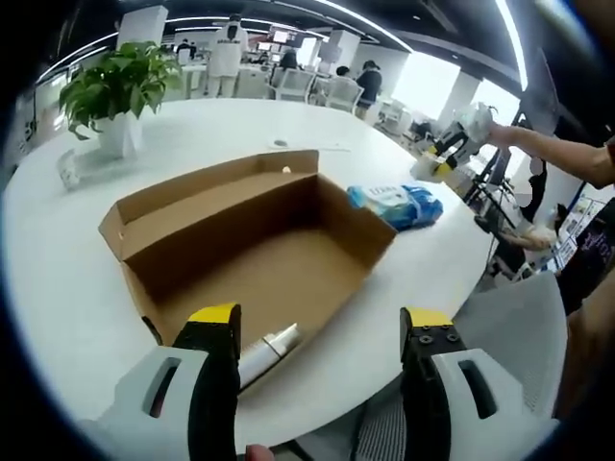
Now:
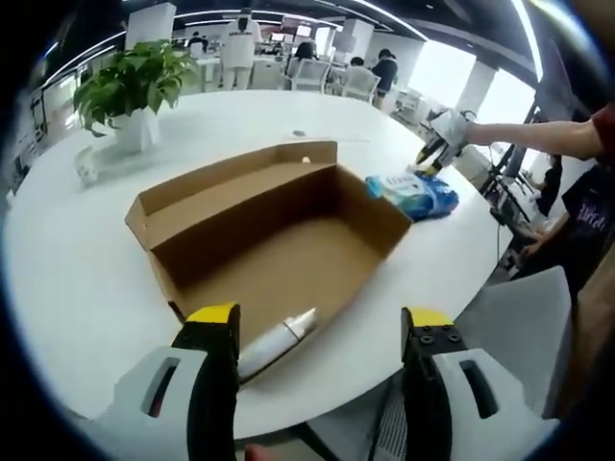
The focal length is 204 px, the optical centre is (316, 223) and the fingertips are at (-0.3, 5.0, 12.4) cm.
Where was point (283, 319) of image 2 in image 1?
[263, 335]
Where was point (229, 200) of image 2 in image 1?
[206, 209]
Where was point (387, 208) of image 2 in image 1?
[371, 219]
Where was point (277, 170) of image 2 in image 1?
[257, 179]
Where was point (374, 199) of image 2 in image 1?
[356, 209]
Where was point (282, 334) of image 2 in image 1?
[262, 351]
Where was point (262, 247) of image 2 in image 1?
[243, 259]
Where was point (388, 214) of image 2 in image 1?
[372, 225]
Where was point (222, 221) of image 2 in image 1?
[199, 232]
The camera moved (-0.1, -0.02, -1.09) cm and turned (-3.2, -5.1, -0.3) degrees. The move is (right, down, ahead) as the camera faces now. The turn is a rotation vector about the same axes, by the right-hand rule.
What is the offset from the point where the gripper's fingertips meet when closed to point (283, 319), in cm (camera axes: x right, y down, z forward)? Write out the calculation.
Same point in image 1: (263, 335)
Lens distortion: too large to triangulate
Estimated depth ≈ 22.4 cm
Right of the camera ≈ -4.0 cm
Down from the camera ≈ 11.6 cm
From the fingertips = (right, down, depth) − fingertips = (-4.0, 11.6, 22.4) − (-0.3, 5.0, 12.4) = (-3.7, 6.6, 10.0) cm
If I closed now, would that point be between the fingertips? no
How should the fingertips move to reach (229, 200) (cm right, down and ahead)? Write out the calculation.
Same point in image 1: (206, 209)
Lens distortion: too large to triangulate
Estimated depth ≈ 23.5 cm
Right of the camera ≈ -10.8 cm
Down from the camera ≈ -2.8 cm
From the fingertips = (right, down, depth) − fingertips = (-10.8, -2.8, 23.5) − (-0.3, 5.0, 12.4) = (-10.5, -7.8, 11.1) cm
If I closed now, would that point be between the fingertips? no
